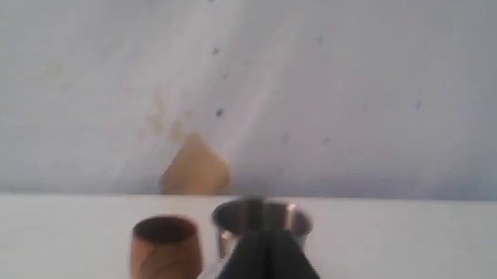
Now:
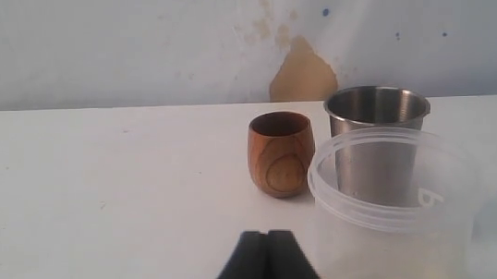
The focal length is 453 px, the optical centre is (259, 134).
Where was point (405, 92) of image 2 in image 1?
[290, 208]
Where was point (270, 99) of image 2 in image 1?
[161, 191]
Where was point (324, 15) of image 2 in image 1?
[218, 115]
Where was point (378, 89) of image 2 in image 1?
[265, 202]
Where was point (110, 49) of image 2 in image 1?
out of view
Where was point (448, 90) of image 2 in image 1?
[331, 190]
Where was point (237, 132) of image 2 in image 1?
[123, 228]
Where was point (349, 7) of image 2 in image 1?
[243, 109]
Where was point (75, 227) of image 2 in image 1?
out of view
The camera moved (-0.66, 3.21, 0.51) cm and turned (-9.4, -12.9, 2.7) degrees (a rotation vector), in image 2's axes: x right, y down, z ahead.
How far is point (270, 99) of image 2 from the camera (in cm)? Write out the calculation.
In image 1: (161, 191)
Lens distortion: small
Without the rotation = (161, 191) rotated by (9.4, 12.9, -2.7) degrees = (266, 118)
Shift in y = 118 - 99 = 19 px
Pixels from centre = 118 - 134 = -16 px
Depth = (focal length * move down - pixels from centre * move ahead) / shift = (453 * 3.21 - (-16) * 0.51) / 19 = (1454.13 - (-8.16)) / 19 = 1462.29 / 19 = 77.0 cm
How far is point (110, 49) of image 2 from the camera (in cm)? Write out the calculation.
In image 1: out of view, so can't triangulate
Depth ≈ 73.8 cm
